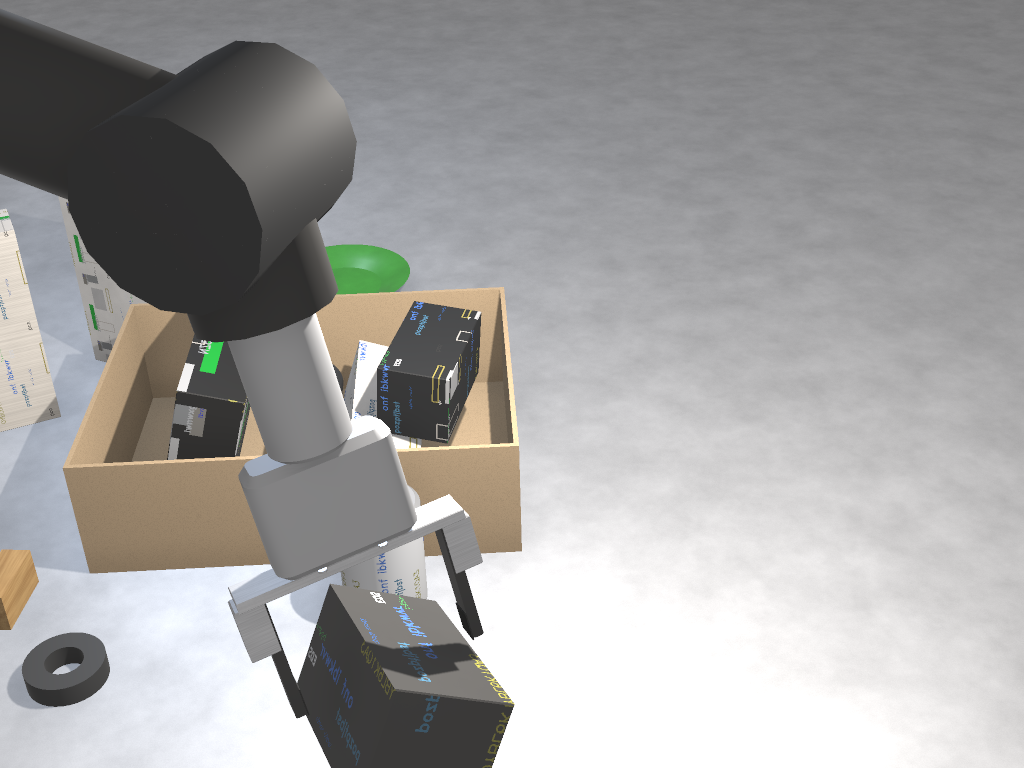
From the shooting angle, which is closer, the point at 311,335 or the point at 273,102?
the point at 273,102

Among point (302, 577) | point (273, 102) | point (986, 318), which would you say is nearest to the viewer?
point (273, 102)

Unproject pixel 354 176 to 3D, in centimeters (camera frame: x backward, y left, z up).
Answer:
(-197.3, 23.9, 31.5)

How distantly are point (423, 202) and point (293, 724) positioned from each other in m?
1.00

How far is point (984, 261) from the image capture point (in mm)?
1684

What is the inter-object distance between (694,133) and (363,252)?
25.72 inches

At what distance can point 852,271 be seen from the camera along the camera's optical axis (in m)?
1.67

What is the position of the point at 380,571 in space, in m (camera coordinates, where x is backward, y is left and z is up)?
(-1.094, 0.111, -0.158)

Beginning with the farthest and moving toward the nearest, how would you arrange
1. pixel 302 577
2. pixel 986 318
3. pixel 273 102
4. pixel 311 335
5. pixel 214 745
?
pixel 986 318 → pixel 214 745 → pixel 302 577 → pixel 311 335 → pixel 273 102

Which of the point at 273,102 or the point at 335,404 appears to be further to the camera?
the point at 335,404

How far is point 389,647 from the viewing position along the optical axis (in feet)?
2.30

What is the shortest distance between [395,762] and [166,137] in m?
0.33

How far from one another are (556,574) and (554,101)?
4.049ft

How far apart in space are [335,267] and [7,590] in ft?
2.28

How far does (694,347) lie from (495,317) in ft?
0.83

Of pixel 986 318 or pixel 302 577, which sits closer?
pixel 302 577

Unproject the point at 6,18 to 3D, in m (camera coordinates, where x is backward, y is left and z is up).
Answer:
(-0.593, 0.231, 0.167)

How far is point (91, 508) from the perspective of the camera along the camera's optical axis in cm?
116.1

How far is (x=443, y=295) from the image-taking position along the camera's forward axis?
4.588ft

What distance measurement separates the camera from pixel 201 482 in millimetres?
1152

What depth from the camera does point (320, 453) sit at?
2.113 feet

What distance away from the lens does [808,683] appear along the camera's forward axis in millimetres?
1060

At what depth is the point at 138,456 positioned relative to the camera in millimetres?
1353
